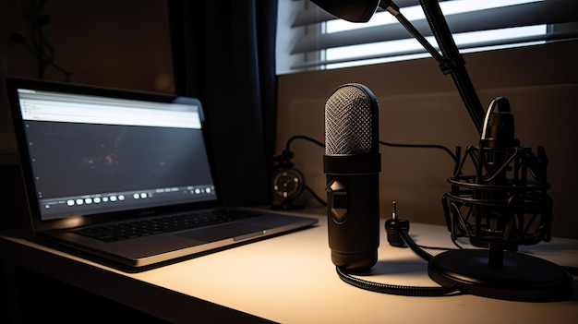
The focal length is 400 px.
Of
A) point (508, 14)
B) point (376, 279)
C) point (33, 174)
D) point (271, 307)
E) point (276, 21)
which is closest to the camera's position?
point (271, 307)

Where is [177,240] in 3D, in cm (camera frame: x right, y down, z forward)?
(-17, 12, 62)

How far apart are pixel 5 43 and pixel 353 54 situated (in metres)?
0.97

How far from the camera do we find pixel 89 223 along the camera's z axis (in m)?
0.75

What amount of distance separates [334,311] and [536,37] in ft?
2.38

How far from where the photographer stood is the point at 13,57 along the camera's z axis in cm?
111

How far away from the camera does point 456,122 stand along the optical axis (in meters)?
0.86

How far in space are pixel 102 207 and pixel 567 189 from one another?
2.96 ft

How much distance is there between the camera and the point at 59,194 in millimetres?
731

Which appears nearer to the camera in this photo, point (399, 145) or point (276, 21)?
point (399, 145)

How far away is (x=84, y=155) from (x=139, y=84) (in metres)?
0.60

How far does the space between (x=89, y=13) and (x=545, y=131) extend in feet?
4.21

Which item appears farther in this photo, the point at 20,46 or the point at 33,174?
the point at 20,46

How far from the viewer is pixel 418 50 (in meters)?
0.94

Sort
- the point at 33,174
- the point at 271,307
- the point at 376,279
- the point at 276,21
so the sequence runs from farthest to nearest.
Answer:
the point at 276,21 → the point at 33,174 → the point at 376,279 → the point at 271,307

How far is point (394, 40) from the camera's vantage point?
0.98 metres

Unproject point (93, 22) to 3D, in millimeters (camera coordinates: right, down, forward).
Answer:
(-616, -440, 1249)

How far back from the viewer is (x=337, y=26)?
45.6 inches

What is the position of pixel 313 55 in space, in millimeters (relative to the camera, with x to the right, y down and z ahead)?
(75, -325, 1210)

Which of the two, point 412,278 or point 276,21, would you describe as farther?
point 276,21

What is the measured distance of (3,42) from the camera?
1094 millimetres

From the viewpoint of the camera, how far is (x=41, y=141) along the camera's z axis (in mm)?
730

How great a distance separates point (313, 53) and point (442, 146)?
0.52 meters
